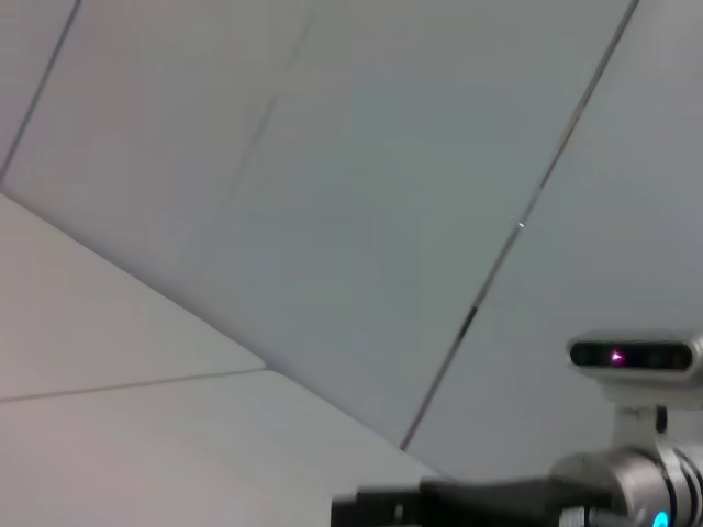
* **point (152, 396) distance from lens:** 595 mm.
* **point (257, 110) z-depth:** 886 mm.
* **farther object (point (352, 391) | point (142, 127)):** Point (142, 127).
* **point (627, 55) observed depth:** 728 mm.
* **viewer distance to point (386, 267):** 814 mm.
